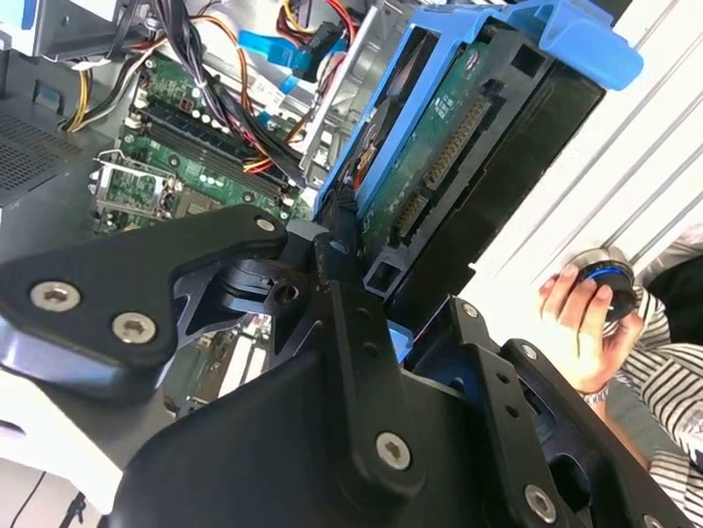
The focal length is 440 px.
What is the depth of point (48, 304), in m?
0.062
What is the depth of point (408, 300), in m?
0.127
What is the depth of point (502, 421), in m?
0.079
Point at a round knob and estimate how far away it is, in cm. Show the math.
Pixel: (606, 266)
Edges: (589, 251), (627, 313)
Size in pixels = sqrt((627 - 589)^2 + (313 - 251)^2) = 73 px
Actual size: about 7.2 cm
Distance = focal length * actual size / size in pixels = 440 * 7.2 / 73 = 43.4 cm
